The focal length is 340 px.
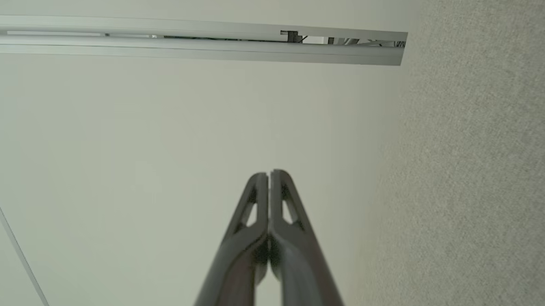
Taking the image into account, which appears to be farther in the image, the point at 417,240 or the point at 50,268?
the point at 50,268

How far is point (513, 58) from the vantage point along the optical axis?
19.9 cm

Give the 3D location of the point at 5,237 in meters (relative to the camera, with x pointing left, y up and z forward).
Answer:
(0.767, -0.242, 0.931)

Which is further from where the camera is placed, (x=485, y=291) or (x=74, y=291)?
(x=74, y=291)

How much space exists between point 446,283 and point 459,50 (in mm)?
178

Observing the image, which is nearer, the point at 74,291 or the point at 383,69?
the point at 383,69

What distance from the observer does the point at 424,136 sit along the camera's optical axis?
1.010 ft

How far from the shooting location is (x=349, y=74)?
70.6 cm

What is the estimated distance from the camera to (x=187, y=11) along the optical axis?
2.138 feet

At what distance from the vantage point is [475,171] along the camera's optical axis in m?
0.230

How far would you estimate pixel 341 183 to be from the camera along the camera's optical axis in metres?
0.843

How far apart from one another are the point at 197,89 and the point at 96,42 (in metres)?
0.217

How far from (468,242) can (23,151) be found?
92.9 centimetres

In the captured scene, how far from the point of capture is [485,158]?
220 mm

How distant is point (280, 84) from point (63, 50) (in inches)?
17.59

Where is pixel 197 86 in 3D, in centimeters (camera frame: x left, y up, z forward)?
(16.5, 14.4, 72.4)

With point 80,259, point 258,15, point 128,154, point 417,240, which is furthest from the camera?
point 80,259

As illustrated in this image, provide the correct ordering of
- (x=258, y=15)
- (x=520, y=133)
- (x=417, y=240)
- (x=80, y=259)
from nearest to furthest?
1. (x=520, y=133)
2. (x=417, y=240)
3. (x=258, y=15)
4. (x=80, y=259)

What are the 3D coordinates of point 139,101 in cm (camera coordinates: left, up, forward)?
(29.5, 11.4, 73.6)

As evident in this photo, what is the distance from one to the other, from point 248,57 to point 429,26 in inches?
16.81

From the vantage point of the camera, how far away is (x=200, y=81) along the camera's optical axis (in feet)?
2.355

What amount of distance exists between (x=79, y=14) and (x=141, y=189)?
16.80 inches

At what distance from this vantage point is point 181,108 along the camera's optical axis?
2.458ft
